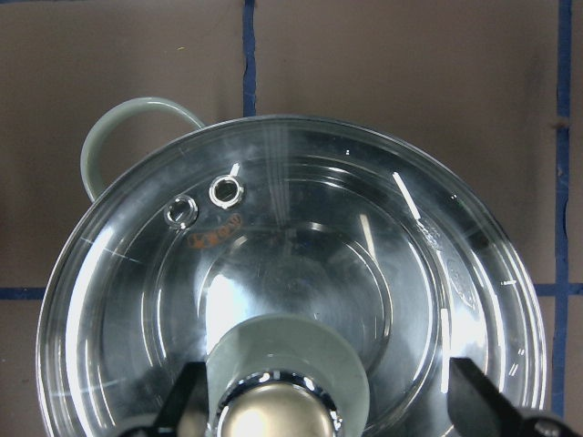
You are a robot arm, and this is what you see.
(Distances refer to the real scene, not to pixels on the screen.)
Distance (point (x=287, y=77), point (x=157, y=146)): 11.5 cm.
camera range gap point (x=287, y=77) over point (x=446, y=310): 6.4 cm.
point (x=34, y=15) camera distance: 32.9 cm.
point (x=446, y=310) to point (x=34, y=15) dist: 37.7 cm.
